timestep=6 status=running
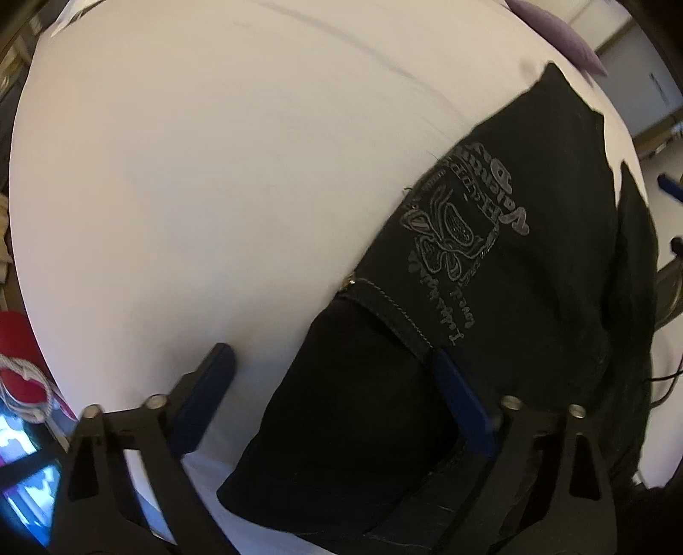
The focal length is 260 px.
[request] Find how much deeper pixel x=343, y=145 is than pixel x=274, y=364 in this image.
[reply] 3.1 cm.
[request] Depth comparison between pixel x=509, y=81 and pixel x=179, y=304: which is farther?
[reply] Pixel x=509, y=81.
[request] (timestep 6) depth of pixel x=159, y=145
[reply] 15.6 cm.
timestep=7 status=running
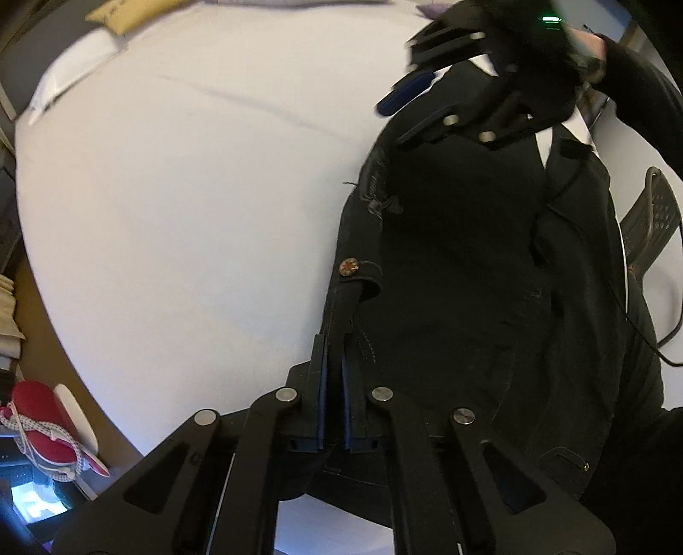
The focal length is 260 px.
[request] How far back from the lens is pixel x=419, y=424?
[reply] 5.8 cm.
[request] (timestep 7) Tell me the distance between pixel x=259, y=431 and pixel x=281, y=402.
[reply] 1.3 cm.
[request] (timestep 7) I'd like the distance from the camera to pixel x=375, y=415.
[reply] 6.6 cm.
